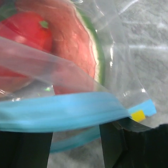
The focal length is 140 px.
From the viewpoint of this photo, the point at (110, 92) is 0.159 m away.
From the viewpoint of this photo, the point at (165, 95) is 0.158 m away.
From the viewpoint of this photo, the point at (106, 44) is 0.161 m away.
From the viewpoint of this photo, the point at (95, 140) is 0.157 m away.
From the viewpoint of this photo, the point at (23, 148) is 0.063 m away.
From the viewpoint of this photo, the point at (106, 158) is 0.088 m away.
